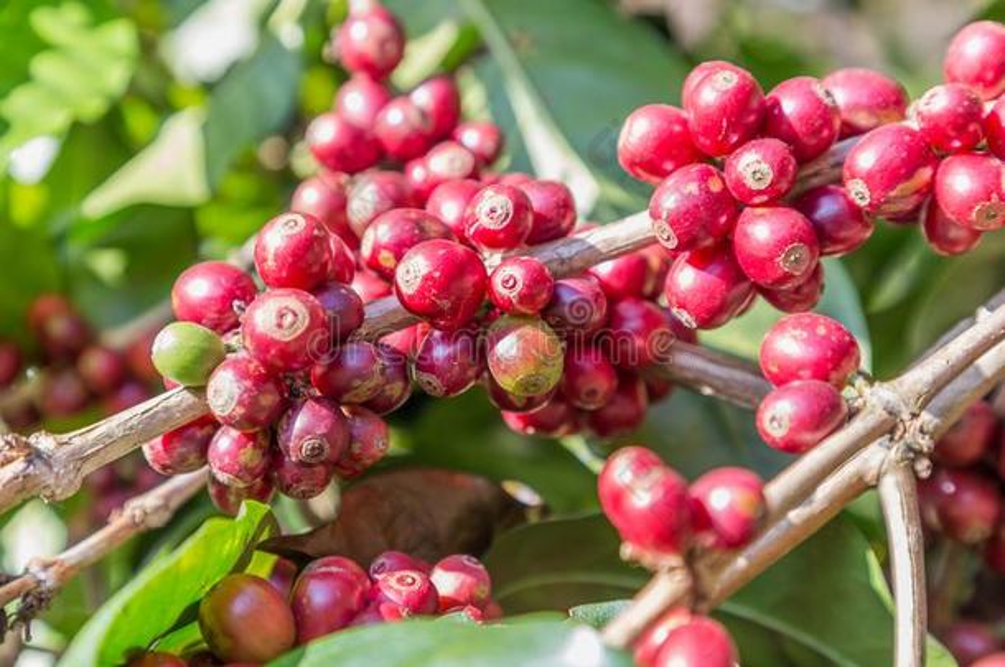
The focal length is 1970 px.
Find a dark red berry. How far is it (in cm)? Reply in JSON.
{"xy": [809, 351], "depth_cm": 29.2}
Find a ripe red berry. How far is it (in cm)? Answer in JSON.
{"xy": [890, 170], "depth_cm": 29.4}
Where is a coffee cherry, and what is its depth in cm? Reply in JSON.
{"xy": [645, 501], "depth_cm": 25.4}
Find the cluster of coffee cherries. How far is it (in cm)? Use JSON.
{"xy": [804, 381], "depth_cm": 28.8}
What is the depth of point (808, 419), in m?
0.281
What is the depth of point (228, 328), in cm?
30.0
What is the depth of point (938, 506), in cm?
34.5
